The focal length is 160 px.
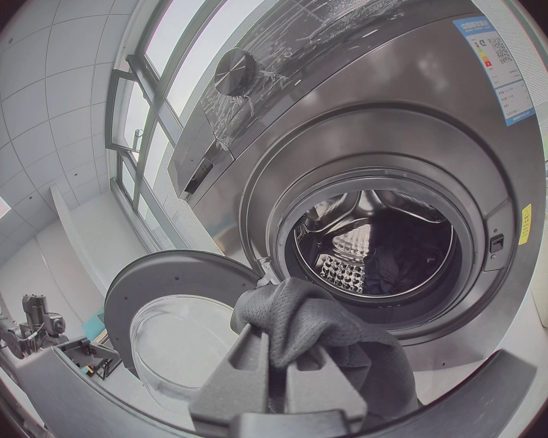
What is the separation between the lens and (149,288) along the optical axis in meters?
0.25

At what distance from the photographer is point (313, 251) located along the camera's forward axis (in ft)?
1.76

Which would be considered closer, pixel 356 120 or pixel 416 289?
pixel 356 120

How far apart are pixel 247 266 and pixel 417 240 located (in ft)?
1.32

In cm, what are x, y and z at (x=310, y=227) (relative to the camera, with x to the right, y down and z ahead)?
(13.6, 3.1, 59.3)

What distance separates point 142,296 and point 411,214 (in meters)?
0.66

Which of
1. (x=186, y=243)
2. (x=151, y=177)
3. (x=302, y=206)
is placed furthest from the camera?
(x=186, y=243)

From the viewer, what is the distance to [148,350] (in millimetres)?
224

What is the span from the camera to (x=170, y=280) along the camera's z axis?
262 mm

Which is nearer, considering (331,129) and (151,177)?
(331,129)

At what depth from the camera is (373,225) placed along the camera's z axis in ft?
1.47

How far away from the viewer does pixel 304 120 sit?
157 millimetres

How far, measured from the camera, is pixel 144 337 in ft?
0.76

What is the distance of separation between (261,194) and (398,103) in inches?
7.99

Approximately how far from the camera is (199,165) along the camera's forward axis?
256 millimetres

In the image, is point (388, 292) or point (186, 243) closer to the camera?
point (388, 292)

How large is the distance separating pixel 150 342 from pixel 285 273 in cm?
32.4

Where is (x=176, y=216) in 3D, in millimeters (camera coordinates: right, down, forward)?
(-1395, -41, 2129)

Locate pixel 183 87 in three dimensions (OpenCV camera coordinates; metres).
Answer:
(-0.775, -1.140, 1.050)

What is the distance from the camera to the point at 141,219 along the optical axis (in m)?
2.97

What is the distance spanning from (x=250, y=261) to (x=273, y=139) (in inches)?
9.95

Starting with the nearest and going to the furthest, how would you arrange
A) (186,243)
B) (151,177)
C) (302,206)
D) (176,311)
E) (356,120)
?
1. (356,120)
2. (302,206)
3. (176,311)
4. (151,177)
5. (186,243)

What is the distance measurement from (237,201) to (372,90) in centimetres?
23.6
